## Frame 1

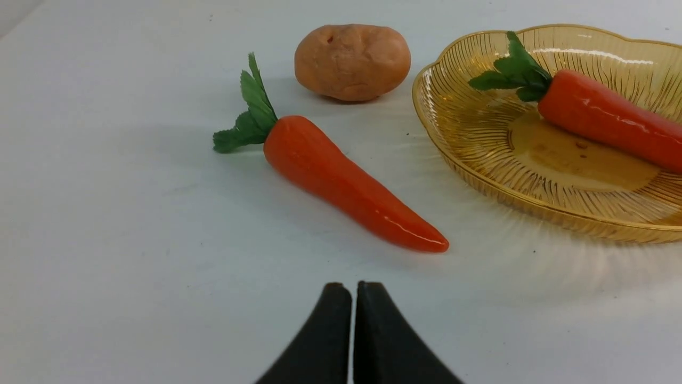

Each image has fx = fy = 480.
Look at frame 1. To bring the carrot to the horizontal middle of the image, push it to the left.
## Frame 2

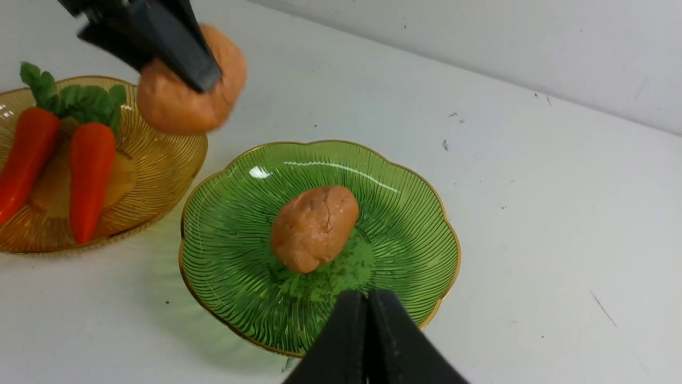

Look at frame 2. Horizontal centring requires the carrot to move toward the right.
